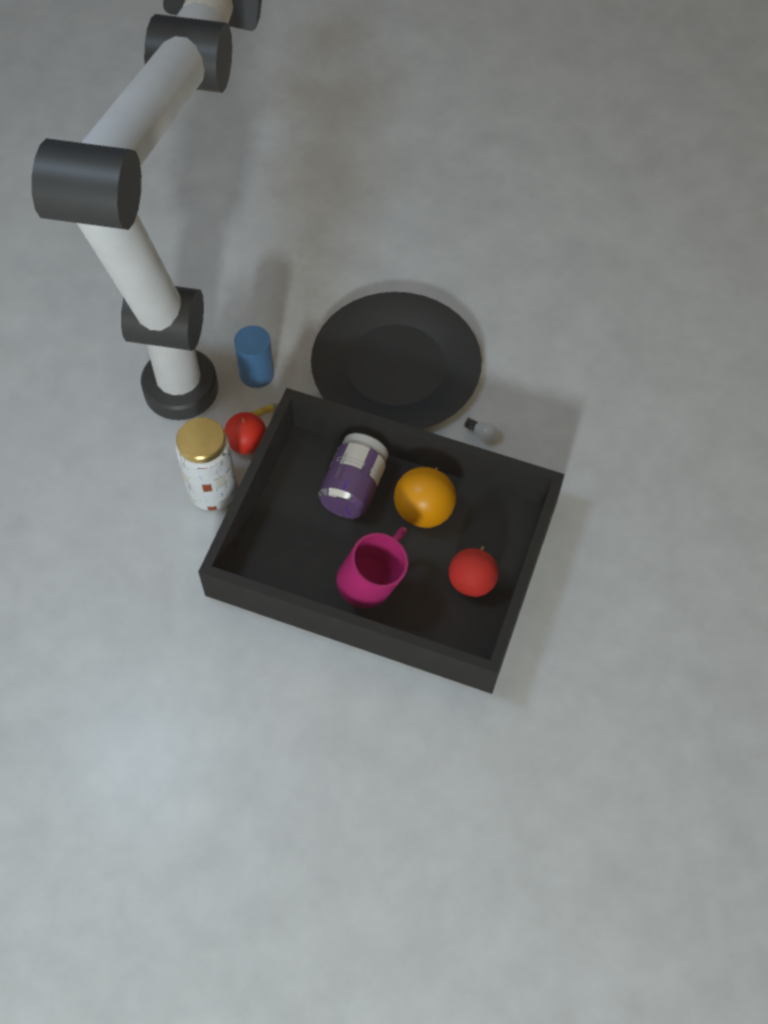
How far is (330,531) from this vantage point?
5.563 feet

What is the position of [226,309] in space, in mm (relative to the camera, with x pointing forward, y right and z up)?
(1875, -237, 305)

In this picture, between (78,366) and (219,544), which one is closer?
(219,544)

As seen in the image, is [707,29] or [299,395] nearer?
[299,395]

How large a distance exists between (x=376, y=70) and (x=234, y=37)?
0.26 metres

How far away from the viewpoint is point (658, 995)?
1421 millimetres

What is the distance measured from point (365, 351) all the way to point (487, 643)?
489 millimetres

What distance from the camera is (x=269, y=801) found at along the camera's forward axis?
1.52 meters

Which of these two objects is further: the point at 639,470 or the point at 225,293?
the point at 225,293

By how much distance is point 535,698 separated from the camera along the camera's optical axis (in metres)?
1.59

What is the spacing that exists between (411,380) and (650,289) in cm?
40.5

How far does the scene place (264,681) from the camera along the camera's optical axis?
5.237 feet

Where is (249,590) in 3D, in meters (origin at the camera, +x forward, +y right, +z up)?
(1.579, -0.171, -0.100)

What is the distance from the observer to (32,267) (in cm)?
191.1

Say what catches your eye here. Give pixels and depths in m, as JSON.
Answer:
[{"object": "cylinder", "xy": [254, 356], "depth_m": 1.739}, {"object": "mug", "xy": [375, 566], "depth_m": 1.630}]

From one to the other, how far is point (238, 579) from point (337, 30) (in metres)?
1.09

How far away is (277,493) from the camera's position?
1.72 meters

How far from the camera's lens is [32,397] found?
5.901 ft
